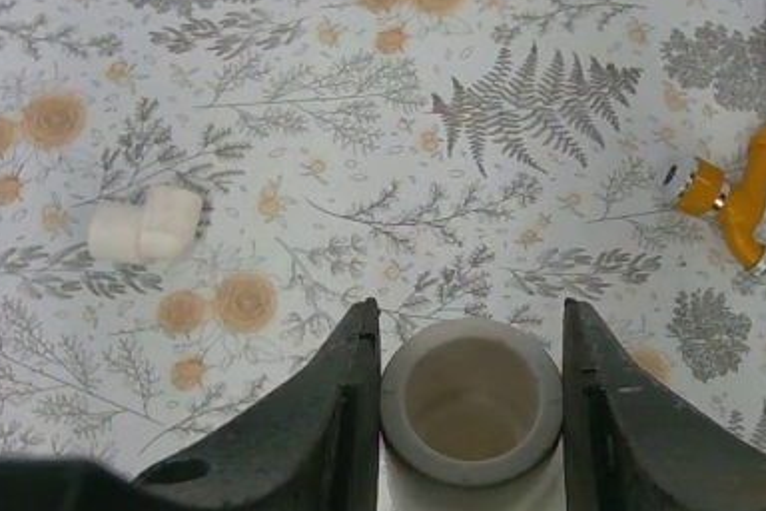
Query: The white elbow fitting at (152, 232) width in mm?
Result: 37
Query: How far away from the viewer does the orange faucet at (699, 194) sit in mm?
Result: 519
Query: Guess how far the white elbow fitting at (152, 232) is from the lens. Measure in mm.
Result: 476
